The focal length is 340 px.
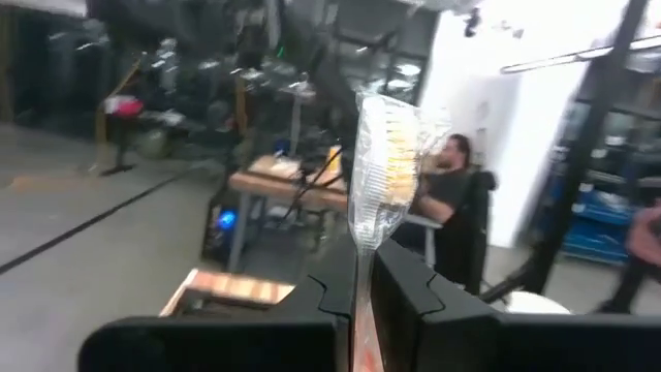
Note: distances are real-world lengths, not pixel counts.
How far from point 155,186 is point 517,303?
4.167 meters

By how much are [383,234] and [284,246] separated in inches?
106.79

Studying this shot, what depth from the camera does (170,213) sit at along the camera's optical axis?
3.317 meters

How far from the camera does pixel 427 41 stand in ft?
15.607

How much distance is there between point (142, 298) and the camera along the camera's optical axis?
2.019 m

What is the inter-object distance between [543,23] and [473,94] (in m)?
1.119

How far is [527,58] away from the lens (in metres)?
4.312

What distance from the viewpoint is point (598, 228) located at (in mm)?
4542

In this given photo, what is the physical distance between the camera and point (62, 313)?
1760mm

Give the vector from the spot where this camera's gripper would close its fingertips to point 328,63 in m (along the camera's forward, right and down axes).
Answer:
(0.379, -0.016, -0.202)

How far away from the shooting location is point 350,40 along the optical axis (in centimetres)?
463.5

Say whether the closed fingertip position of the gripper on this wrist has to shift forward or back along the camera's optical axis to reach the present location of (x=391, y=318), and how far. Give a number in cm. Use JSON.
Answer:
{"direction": "back", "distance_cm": 3.6}

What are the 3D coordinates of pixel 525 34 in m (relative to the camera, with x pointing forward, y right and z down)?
(4.335, 2.520, -2.021)

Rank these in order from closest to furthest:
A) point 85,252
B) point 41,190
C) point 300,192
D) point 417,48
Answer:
point 300,192 → point 85,252 → point 41,190 → point 417,48

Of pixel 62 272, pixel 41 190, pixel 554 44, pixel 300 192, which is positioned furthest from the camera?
pixel 554 44

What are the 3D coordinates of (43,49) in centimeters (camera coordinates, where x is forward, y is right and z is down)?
(414.9, -361.7, -175.3)

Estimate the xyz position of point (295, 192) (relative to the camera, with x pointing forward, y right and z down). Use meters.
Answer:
(1.909, -0.209, 0.020)

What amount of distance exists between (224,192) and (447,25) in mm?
3844

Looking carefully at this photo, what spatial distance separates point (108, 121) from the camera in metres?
4.208

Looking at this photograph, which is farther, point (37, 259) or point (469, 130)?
point (469, 130)

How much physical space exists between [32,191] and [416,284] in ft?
13.340

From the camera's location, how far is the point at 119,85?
4.244 metres

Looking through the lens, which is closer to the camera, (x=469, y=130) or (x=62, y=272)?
(x=62, y=272)

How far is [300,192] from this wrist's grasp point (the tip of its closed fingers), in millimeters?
1814

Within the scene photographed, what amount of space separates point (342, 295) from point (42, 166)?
4.812 meters

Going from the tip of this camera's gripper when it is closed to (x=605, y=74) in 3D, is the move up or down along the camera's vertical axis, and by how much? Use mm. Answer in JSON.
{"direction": "up", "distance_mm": 234}
